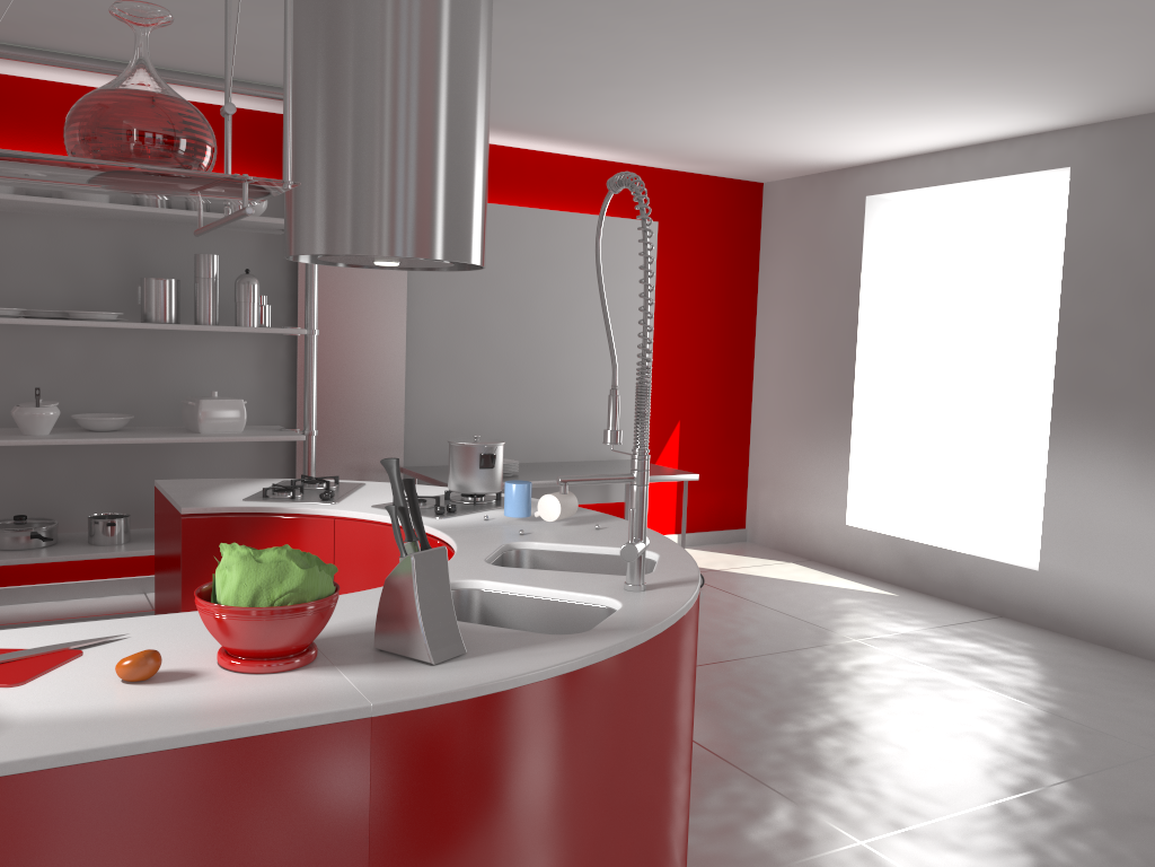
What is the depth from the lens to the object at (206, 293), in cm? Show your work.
Edges: (206, 253), (206, 325)
Real size across the line of sight ~ 33.7 cm
Size in pixels = 325 - 253 = 72 px
Focal length ~ 1000 px
Distance from the camera = focal length * real size / size in pixels = 1000 * 33.7 / 72 = 468.1 cm
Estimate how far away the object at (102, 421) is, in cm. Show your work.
Edges: (71, 418), (133, 418)
Real size across the line of sight ~ 28.8 cm
Size in pixels = 133 - 71 = 62 px
Distance from the camera = focal length * real size / size in pixels = 1000 * 28.8 / 62 = 464.5 cm
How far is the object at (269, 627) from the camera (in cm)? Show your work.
Edges: (194, 598), (338, 599)
Real size across the line of sight ~ 23.7 cm
Size in pixels = sqrt((338 - 194)**2 + (599 - 598)**2) = 144 px
Distance from the camera = focal length * real size / size in pixels = 1000 * 23.7 / 144 = 164.6 cm
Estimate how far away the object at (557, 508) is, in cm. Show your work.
Edges: (537, 509), (578, 505)
Real size across the line of sight ~ 12.1 cm
Size in pixels = sqrt((578 - 537)**2 + (509 - 505)**2) = 41 px
Distance from the camera = focal length * real size / size in pixels = 1000 * 12.1 / 41 = 295.1 cm
